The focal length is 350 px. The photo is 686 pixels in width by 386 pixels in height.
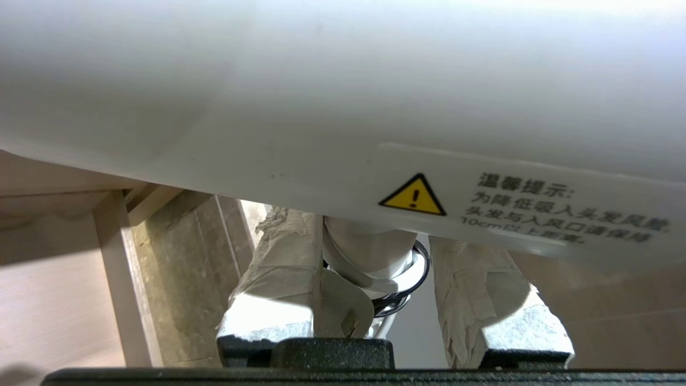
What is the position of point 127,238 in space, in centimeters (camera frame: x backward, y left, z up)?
(-63.5, 39.4, -8.8)

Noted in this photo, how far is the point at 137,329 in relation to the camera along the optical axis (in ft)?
2.039

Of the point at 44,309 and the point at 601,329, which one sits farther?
the point at 601,329

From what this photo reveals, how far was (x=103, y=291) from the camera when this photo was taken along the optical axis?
67.6 cm

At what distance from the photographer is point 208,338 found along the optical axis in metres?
0.707

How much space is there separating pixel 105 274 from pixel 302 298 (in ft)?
2.535

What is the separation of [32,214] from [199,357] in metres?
0.421

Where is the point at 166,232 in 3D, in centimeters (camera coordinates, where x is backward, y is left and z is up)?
(-77.2, 39.1, -9.4)

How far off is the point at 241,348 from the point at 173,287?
0.805 metres

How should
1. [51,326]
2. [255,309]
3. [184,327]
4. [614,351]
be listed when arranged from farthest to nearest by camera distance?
[614,351] > [184,327] > [51,326] > [255,309]

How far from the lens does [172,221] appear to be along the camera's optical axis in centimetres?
75.5

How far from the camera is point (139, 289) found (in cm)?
62.0

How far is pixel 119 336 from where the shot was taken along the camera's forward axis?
671 millimetres

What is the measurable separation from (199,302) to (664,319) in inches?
48.00

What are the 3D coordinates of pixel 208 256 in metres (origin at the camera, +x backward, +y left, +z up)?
(-0.684, 0.265, -0.129)

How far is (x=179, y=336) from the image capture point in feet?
2.553

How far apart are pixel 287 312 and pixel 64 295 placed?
2.485 feet

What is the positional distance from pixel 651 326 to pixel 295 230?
129.3 cm

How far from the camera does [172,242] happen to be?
2.501ft

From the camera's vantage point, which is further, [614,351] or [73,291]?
[614,351]

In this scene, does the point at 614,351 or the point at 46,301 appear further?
the point at 614,351

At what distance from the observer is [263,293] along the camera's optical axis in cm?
8.6

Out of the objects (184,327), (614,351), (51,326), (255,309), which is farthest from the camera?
(614,351)
